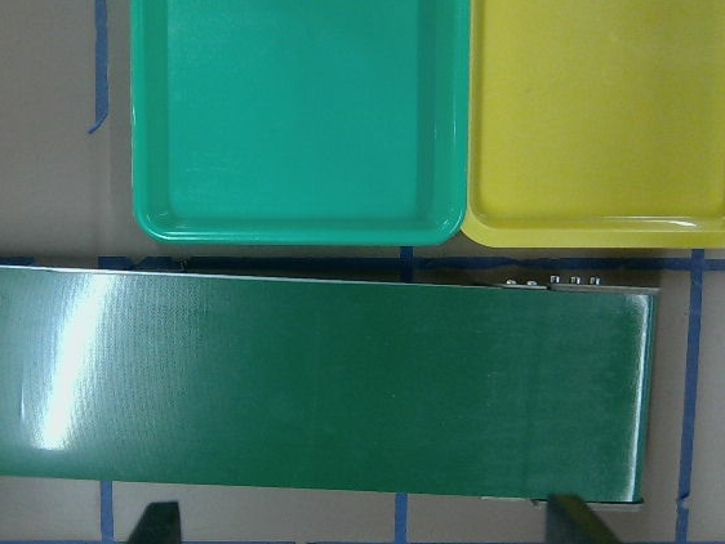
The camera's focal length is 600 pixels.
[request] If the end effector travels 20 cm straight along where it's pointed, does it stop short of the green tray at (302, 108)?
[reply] Yes.
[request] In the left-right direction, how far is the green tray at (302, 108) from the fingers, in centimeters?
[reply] Looks like 2.3 cm to the left.
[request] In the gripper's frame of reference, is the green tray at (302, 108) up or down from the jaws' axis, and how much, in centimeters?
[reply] Move 16.8 cm up.
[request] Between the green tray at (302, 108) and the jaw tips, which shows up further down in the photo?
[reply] The jaw tips are further down in the photo.
